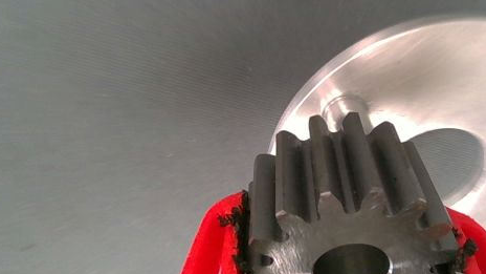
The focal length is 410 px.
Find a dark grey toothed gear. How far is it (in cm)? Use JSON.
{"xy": [350, 237], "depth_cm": 7.4}
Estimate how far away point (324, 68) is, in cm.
13.9
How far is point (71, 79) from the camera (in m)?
0.13
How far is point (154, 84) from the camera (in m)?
0.13
